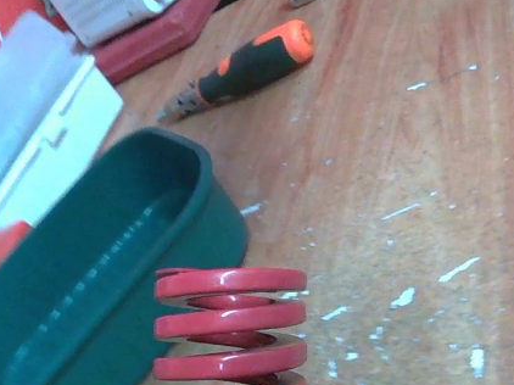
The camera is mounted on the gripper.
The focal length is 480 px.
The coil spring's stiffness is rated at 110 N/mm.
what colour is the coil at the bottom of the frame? red
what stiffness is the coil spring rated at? The coil spring is rated at 110 N/mm.
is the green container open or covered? The green container is open at the top.
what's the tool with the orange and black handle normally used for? turning screws
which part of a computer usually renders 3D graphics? the GPU
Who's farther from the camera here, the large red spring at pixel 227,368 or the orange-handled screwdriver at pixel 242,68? the orange-handled screwdriver
